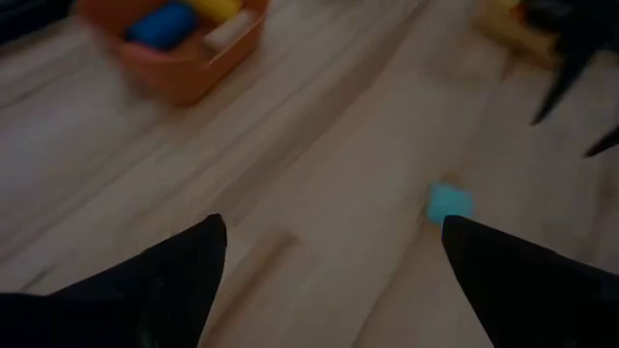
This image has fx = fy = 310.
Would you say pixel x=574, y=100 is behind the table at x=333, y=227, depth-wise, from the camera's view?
Yes
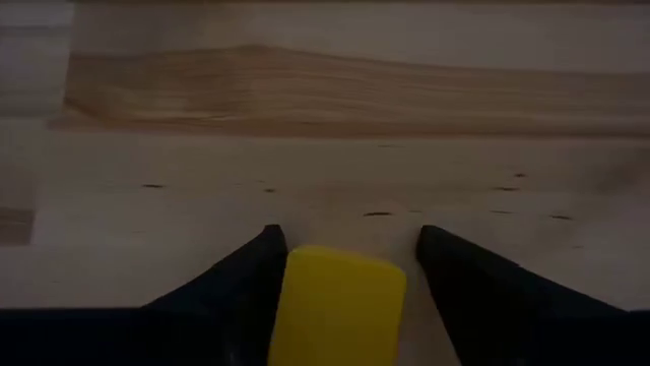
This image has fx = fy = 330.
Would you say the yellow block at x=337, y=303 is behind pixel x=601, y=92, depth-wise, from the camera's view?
No
